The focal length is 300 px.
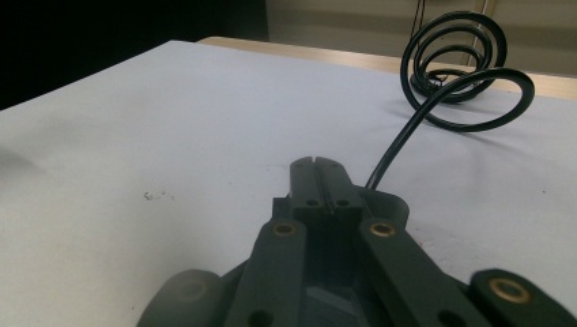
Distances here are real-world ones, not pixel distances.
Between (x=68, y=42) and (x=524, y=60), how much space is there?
1.523 m

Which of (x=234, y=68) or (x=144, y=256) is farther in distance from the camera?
(x=234, y=68)

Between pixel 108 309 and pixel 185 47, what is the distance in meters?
0.502

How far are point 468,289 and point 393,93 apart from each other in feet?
1.013

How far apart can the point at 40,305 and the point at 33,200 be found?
123mm

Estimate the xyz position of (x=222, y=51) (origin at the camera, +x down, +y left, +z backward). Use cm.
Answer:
(-19.6, 11.5, -51.8)

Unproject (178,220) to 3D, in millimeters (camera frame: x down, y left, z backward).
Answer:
(44, 84, -228)

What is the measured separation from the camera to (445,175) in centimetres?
23.1

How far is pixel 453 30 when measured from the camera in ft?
0.987

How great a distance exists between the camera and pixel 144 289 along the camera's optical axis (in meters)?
0.186

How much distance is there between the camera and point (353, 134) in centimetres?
28.6

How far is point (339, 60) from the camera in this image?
1.532 feet

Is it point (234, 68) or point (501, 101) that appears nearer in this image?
point (501, 101)

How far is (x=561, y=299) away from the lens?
0.154 metres

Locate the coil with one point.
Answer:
(462,61)

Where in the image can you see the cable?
(400, 136)

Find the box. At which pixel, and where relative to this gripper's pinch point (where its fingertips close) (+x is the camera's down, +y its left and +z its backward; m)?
(393,205), offset (0.013, -0.040, -0.024)

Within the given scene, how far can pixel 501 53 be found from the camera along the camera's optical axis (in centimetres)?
26.3

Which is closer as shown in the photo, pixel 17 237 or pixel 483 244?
pixel 483 244

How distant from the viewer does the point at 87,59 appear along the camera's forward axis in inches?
31.35
